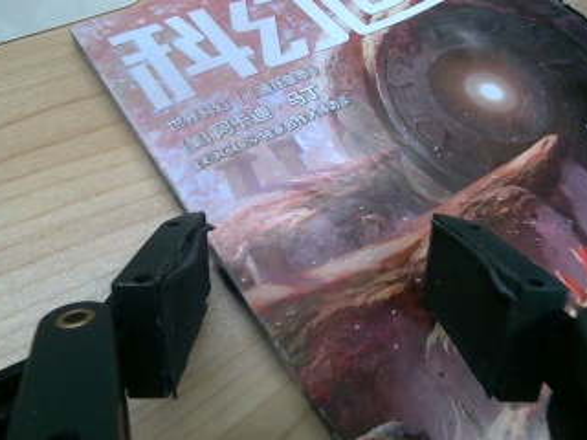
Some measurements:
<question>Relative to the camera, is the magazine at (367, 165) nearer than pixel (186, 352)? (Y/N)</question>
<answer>N.</answer>
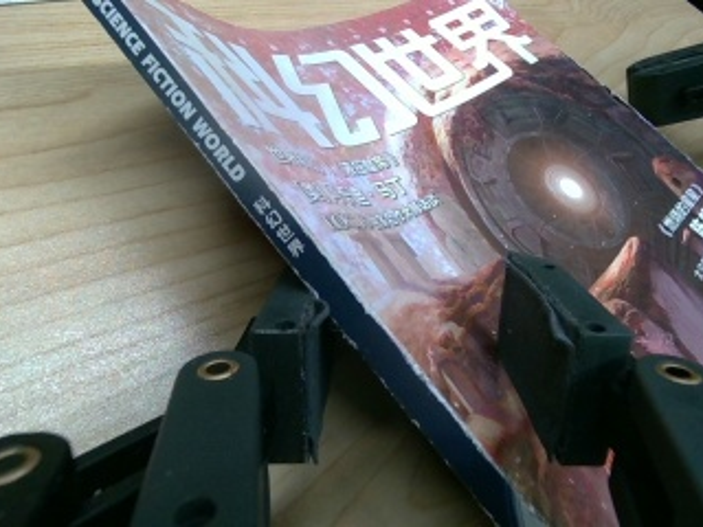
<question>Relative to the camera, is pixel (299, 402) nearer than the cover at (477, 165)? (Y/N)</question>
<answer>Y.</answer>
